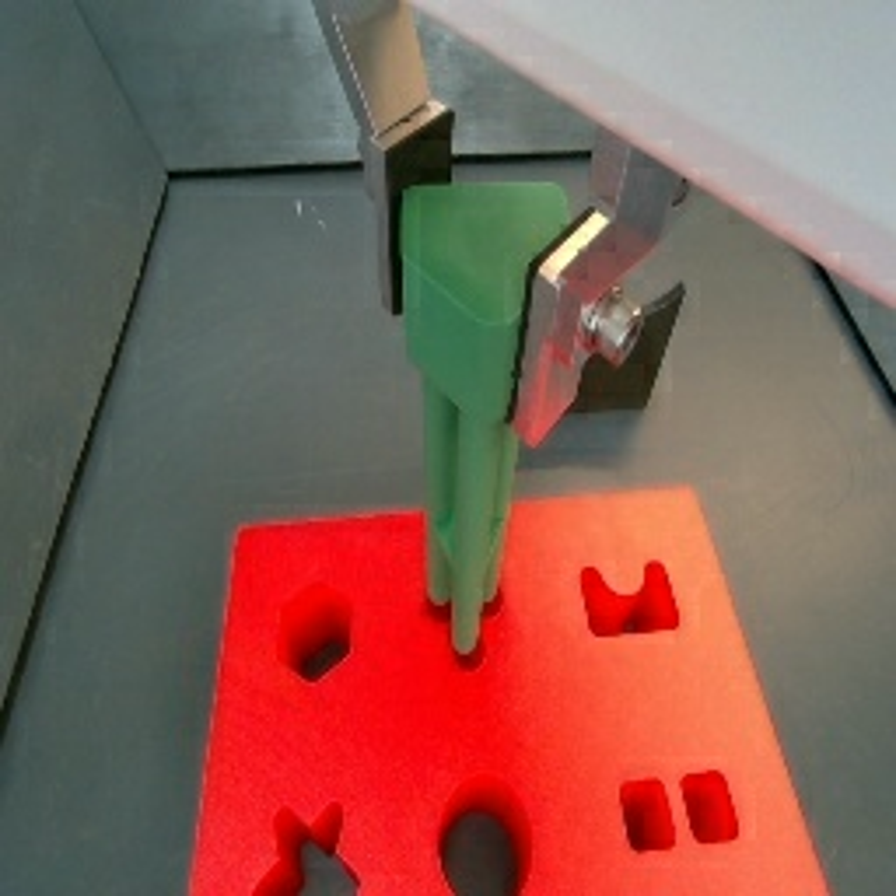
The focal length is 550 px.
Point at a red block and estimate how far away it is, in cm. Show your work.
Pixel: (628, 743)
Edge pixels: (218, 693), (761, 693)
Span in pixels = 761 - 218 = 543 px
Physical span: about 22.6 cm
Distance = focal length * physical span / span in pixels = 550 * 22.6 / 543 = 22.9 cm
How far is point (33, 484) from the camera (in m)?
0.306
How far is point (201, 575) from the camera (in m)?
0.307
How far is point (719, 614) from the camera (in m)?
0.244
